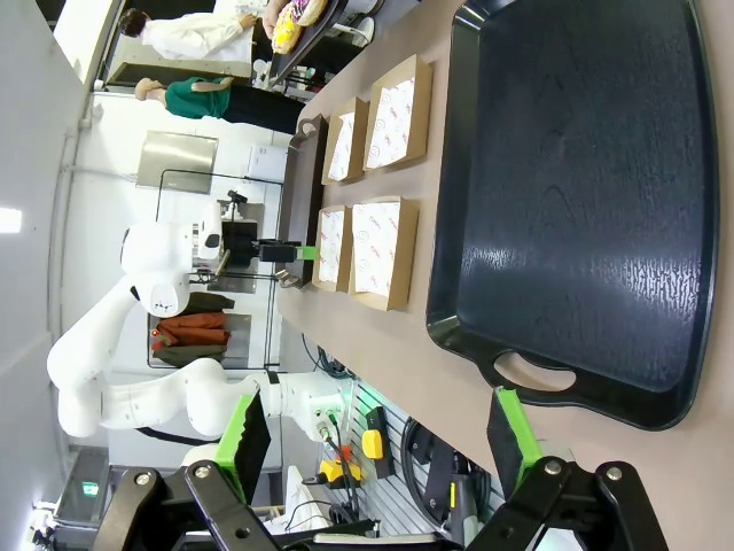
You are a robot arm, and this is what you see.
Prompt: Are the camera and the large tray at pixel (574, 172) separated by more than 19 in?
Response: nope

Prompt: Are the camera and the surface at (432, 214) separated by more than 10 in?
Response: yep

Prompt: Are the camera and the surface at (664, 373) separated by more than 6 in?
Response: yep

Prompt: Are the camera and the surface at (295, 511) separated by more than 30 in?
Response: yep

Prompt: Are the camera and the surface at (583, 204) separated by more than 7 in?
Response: yep

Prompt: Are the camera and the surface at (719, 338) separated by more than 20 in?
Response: nope

